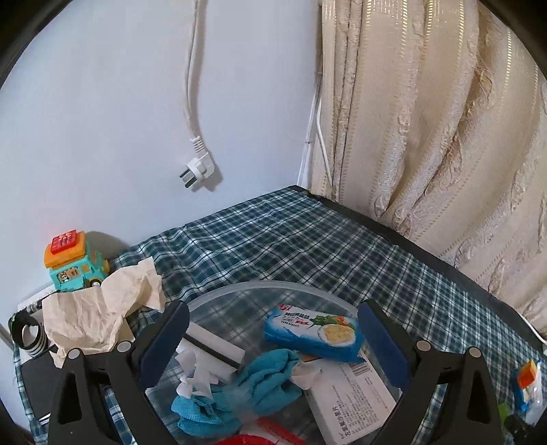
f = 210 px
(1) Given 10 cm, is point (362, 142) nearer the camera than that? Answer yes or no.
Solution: No
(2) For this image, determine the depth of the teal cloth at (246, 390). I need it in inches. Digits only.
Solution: 4.5
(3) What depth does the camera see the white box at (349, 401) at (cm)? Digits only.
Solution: 12.3
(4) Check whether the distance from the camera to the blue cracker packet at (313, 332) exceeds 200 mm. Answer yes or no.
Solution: No
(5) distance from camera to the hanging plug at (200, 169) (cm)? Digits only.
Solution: 28.1
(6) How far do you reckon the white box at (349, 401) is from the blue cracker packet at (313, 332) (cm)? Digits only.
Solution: 6.9
